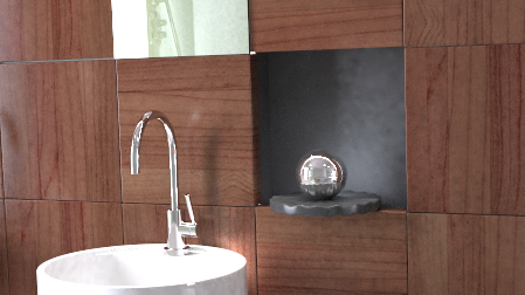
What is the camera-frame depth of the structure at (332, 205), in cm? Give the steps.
Edge pixels: (269, 205), (381, 203)
True span across the view ≈ 22.7 cm
Span in pixels = √((381 − 269)² + (205 − 203)²) = 112 px
Focal length ≈ 1040 px
Distance from the camera = focal length × true span / span in pixels = 1040 × 22.7 / 112 = 210.8 cm
